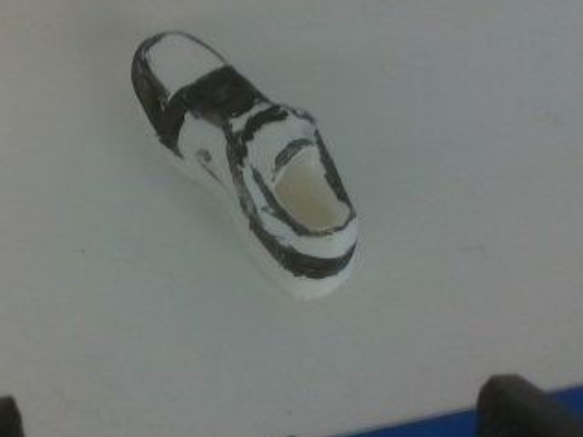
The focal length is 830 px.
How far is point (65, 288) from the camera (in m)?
0.422
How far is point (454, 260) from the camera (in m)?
0.455
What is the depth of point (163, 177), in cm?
45.5
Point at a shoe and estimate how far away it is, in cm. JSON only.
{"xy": [242, 141], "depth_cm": 39.2}
